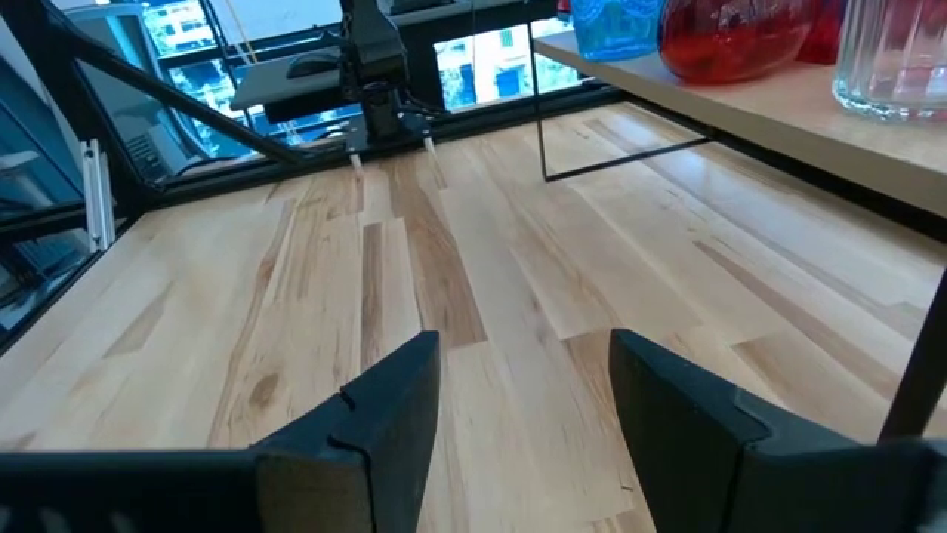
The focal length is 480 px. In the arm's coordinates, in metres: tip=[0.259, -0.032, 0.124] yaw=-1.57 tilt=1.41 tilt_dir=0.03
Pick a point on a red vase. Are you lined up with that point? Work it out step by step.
Red vase: at (728, 39)
Where the gripper would land, going straight down: below the picture
Gap right in the picture ~ 0.106 m
Gap up in the picture ~ 0.150 m
Picture right, in the arm's axes = (cos(yaw), sin(yaw)) = (cos(-1.57), sin(-1.57)) = (0.001, -1.000)
Picture up, in the arm's axes = (-sin(yaw), cos(yaw)) = (1.000, 0.001)
Move = gap right * picture right + gap up * picture up = 0.106 * (0.001, -1.000) + 0.150 * (1.000, 0.001) = (0.150, -0.106) m
Goal = tip + move = (0.259, -0.032) + (0.150, -0.106) = (0.409, -0.138) m
Length of the move = sqrt(0.150**2 + (-0.106)**2) = 0.184 m
Lined up (within 0.02 m)? 0.184 >= 0.02, so no
